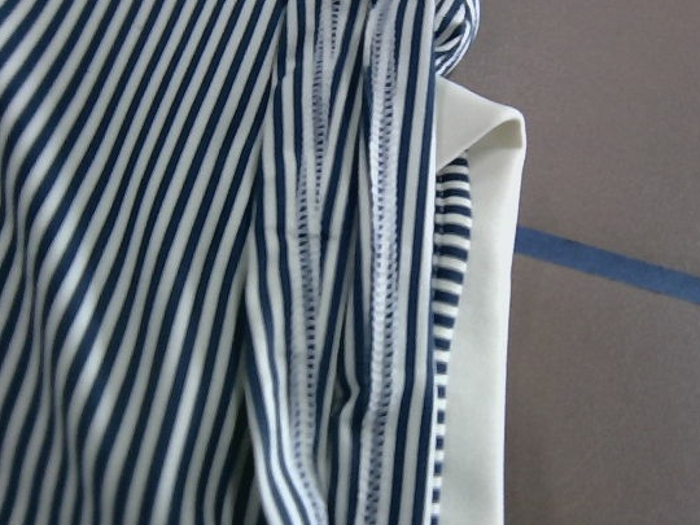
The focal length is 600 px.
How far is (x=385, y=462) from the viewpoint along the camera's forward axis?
0.154 meters

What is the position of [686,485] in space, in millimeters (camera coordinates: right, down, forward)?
(105, 70, 184)

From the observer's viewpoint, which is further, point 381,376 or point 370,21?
point 370,21

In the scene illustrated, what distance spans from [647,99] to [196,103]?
16.8cm

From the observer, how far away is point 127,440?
0.482 ft

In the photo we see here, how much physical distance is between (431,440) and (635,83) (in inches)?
6.45

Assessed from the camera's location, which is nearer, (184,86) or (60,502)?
(60,502)

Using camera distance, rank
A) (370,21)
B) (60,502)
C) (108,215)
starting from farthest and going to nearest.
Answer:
(370,21)
(108,215)
(60,502)

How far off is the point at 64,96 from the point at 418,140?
10.2 cm

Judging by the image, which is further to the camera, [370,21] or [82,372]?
[370,21]

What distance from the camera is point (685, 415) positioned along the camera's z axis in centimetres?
19.1

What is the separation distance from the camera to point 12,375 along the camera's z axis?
0.151m

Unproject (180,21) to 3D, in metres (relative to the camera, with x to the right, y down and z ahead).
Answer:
(-0.053, -0.075, 0.188)

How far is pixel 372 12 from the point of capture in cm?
19.1

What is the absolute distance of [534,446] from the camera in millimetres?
179

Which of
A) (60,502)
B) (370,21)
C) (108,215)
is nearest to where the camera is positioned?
(60,502)

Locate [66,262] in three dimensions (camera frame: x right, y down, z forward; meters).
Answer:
(-0.073, 0.000, 0.158)

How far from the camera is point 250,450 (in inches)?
6.01

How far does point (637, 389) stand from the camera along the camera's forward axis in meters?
0.191

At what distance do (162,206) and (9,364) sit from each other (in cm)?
5.5

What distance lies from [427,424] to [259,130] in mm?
97

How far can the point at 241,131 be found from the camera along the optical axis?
17.9 centimetres

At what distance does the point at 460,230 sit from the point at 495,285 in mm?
20
